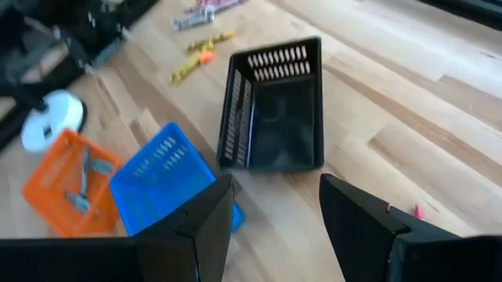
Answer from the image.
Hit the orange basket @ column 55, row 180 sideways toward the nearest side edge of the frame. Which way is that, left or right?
left

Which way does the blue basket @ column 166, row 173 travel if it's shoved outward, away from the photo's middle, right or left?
left

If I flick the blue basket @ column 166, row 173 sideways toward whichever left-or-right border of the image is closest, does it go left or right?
left

